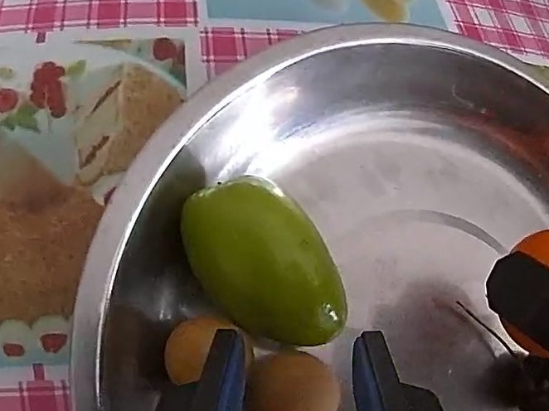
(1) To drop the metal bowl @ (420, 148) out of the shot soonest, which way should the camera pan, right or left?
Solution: Left.
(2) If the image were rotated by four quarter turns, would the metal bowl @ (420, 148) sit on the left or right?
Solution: Right.
